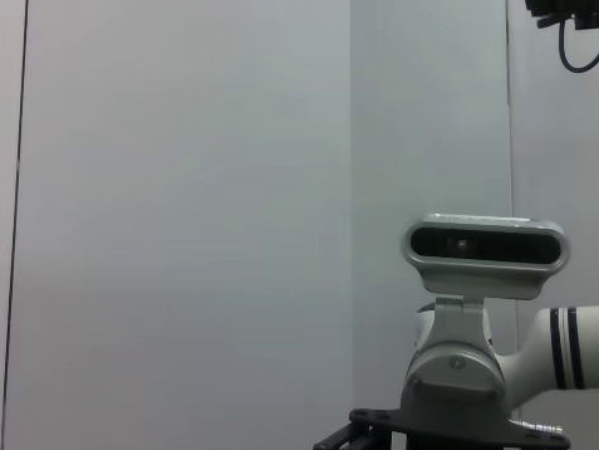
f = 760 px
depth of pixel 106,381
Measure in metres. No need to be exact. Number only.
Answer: 0.85
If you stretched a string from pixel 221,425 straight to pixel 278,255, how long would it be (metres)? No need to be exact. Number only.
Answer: 0.20
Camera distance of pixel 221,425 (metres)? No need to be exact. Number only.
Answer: 0.84
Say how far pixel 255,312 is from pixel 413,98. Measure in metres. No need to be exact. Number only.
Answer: 0.77
